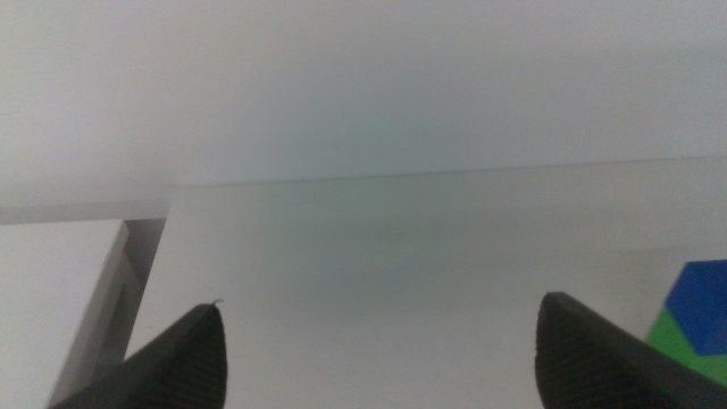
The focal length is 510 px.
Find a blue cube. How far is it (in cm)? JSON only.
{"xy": [698, 295], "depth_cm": 38.0}
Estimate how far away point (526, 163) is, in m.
0.731
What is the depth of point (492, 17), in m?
0.591
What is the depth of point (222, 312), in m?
0.559
